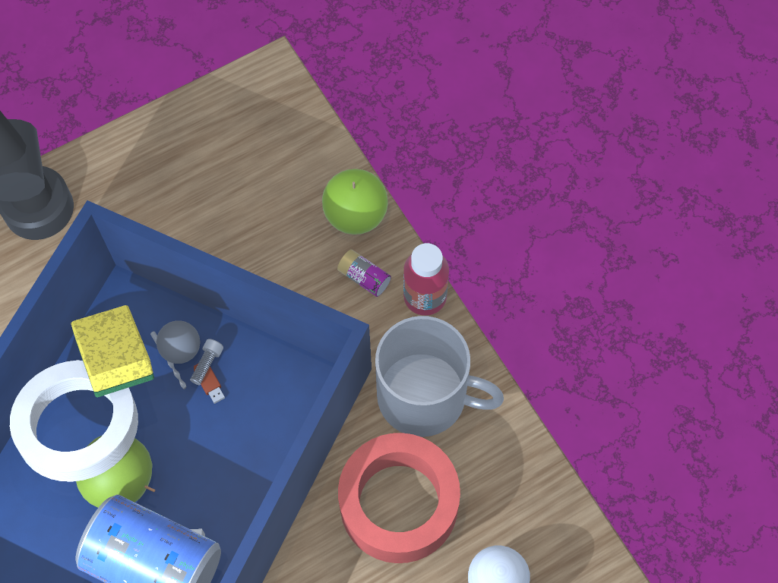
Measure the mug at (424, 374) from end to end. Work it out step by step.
True span ~ 9.5 cm
Edge pixels: (377, 396), (469, 355)
Span in pixels = sqrt((469 - 377)**2 + (396 - 355)**2) = 101 px
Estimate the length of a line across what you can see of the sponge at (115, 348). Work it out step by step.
True span ~ 5.5 cm
Edge pixels: (83, 360), (141, 340)
Span in pixels = sqrt((141 - 83)**2 + (360 - 340)**2) = 61 px
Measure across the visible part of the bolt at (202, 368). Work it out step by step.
True span ~ 4.7 cm
Edge pixels: (195, 383), (216, 341)
Span in pixels = sqrt((216 - 195)**2 + (383 - 341)**2) = 47 px
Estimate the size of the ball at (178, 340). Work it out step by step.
True span ~ 4.2 cm
Edge pixels: (178, 320), (178, 363)
Span in pixels = 363 - 320 = 43 px
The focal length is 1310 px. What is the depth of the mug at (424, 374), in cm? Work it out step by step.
Distance from the camera = focal length * true span / span in pixels = 1310 * 9.5 / 101 = 123.2 cm
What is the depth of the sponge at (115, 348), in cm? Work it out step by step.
Distance from the camera = focal length * true span / span in pixels = 1310 * 5.5 / 61 = 118.1 cm
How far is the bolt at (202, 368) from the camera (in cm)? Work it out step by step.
Distance from the camera = focal length * true span / span in pixels = 1310 * 4.7 / 47 = 131.0 cm
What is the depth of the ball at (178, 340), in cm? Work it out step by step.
Distance from the camera = focal length * true span / span in pixels = 1310 * 4.2 / 43 = 128.0 cm
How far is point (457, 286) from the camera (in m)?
2.09
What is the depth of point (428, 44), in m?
2.27
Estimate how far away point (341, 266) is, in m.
1.33
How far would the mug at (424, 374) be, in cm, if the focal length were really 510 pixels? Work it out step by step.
Distance from the camera = focal length * true span / span in pixels = 510 * 9.5 / 101 = 48.0 cm
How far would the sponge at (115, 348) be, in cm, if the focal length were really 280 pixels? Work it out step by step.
Distance from the camera = focal length * true span / span in pixels = 280 * 5.5 / 61 = 25.2 cm
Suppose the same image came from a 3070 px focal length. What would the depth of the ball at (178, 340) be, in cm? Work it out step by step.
Distance from the camera = focal length * true span / span in pixels = 3070 * 4.2 / 43 = 299.9 cm
